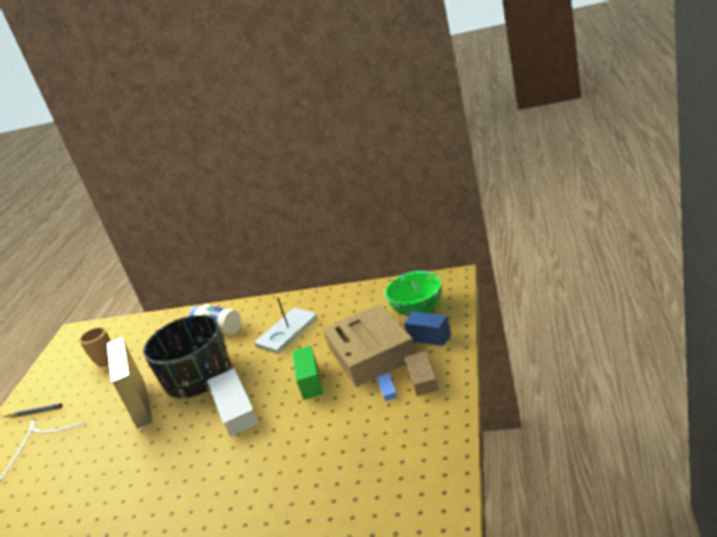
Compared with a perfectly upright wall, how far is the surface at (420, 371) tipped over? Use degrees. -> 90°
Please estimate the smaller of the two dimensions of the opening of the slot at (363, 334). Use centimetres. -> 2 cm
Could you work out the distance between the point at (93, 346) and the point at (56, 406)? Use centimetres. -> 12 cm
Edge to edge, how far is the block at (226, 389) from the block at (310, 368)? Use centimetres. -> 7 cm
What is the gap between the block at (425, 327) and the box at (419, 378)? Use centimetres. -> 4 cm
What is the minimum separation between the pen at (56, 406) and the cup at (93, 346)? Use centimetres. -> 10 cm
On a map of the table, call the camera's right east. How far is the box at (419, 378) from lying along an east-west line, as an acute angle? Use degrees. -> 82°
